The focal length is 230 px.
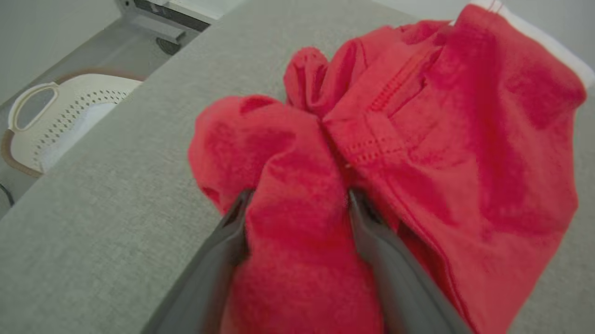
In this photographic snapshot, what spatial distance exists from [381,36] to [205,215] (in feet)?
0.405

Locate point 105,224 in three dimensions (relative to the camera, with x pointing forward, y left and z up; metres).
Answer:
(0.113, 0.097, -0.033)

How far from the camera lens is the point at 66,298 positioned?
98mm

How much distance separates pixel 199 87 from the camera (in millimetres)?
155

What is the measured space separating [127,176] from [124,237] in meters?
0.034

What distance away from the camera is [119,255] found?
10.6cm

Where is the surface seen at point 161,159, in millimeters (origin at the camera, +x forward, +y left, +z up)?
(128, 77, 0)

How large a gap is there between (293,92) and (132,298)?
123 millimetres

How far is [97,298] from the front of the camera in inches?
3.86

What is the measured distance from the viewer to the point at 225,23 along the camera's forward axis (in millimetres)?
192

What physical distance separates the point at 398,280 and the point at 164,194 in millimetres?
113

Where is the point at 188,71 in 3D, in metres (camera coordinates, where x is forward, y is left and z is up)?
(0.164, 0.078, 0.065)

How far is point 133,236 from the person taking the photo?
10.9cm

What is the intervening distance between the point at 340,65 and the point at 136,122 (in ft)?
0.421

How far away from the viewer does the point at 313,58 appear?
0.124m

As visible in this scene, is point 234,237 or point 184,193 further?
point 184,193

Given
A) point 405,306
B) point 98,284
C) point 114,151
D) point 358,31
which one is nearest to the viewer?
point 405,306

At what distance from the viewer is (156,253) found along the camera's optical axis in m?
0.105

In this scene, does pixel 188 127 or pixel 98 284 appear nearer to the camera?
pixel 98 284

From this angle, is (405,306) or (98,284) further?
(98,284)

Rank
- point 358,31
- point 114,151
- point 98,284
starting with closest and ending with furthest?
point 98,284 < point 114,151 < point 358,31

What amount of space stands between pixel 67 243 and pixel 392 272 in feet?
0.492

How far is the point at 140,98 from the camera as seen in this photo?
15.3cm
